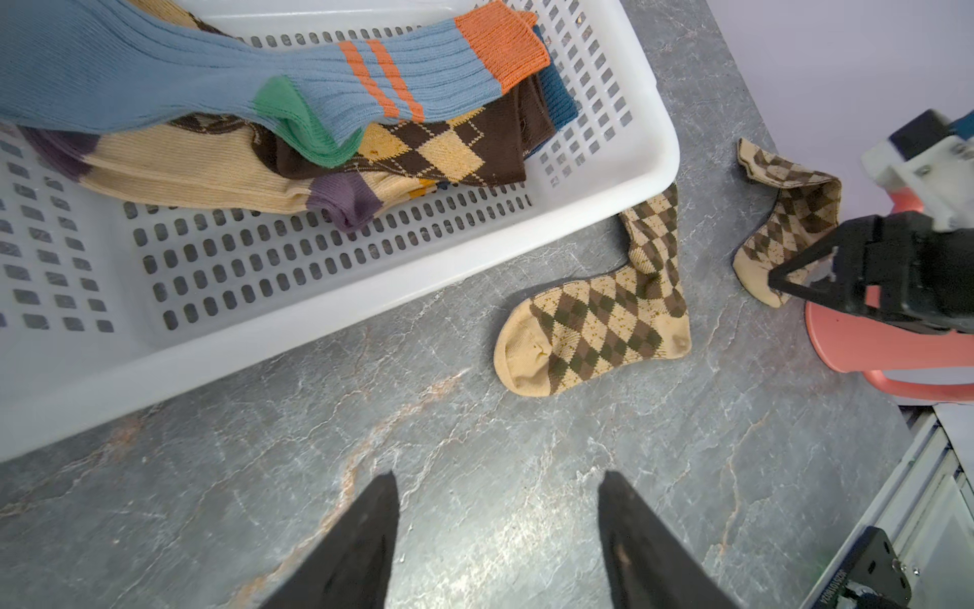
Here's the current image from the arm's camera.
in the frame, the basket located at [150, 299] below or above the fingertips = above
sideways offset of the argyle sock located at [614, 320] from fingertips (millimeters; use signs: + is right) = 103
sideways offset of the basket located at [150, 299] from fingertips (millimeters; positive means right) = -190
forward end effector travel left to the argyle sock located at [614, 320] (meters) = 0.186
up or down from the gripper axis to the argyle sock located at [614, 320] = down
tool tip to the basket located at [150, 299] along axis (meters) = 0.108
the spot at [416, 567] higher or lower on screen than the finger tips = lower
